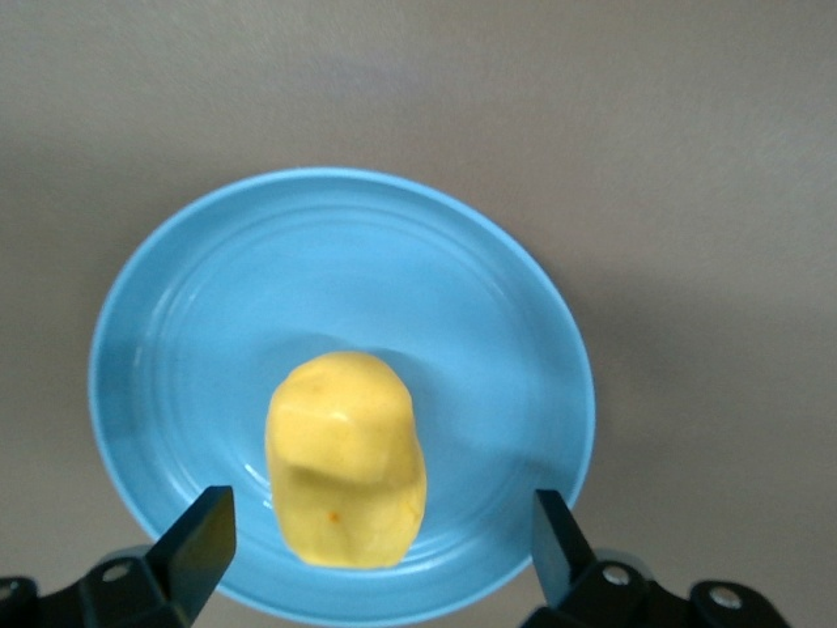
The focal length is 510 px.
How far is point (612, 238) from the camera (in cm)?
20.1
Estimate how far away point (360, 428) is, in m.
0.173
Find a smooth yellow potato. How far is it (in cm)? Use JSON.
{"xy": [341, 441], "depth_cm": 17.3}
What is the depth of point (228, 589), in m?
0.224
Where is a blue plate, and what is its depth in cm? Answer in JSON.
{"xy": [289, 267], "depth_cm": 20.1}
